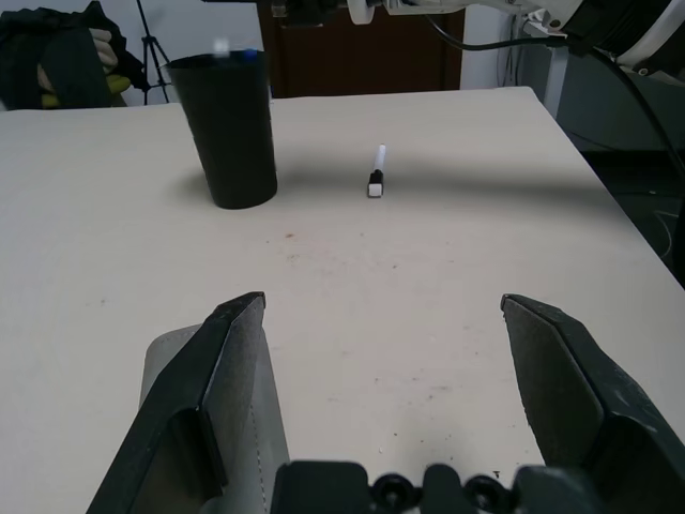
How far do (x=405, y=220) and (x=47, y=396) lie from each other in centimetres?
24.8

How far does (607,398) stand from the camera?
73 mm

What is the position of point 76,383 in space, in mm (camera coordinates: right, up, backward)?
(-139, -66, -218)

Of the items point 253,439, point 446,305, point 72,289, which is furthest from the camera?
point 72,289

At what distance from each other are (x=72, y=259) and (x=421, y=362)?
27.7cm

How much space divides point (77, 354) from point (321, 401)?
0.146m

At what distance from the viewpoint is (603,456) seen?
7.3cm

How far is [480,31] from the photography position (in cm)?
173.7

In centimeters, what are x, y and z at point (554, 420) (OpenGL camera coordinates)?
(4.5, -3.4, -8.7)

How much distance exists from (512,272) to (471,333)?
6.1 cm

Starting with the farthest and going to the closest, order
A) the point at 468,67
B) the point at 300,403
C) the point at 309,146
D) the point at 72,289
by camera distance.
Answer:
1. the point at 468,67
2. the point at 309,146
3. the point at 72,289
4. the point at 300,403

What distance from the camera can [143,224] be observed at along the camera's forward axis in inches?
14.09

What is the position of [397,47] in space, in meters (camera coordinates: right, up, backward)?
(0.229, 0.875, -1.732)

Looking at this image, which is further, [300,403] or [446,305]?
[446,305]

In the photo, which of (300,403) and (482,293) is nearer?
(300,403)

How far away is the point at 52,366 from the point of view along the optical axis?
23.0 cm

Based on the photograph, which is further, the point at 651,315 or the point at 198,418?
the point at 651,315

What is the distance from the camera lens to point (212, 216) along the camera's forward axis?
0.357 metres

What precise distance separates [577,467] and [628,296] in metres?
0.193

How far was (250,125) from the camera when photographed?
32.5 cm

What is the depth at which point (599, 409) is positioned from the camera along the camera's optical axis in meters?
0.072

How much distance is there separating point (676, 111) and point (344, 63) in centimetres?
135.9

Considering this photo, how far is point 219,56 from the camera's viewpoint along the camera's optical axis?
35.1 cm
